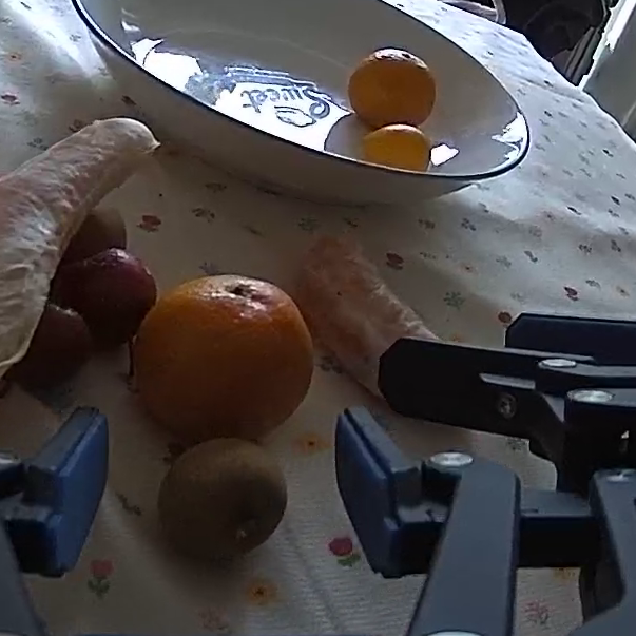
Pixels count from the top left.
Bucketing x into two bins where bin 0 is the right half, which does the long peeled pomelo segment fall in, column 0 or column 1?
Column 1.

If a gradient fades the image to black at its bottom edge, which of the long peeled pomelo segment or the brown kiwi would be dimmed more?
The brown kiwi.

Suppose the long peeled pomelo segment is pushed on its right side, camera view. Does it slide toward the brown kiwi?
No.

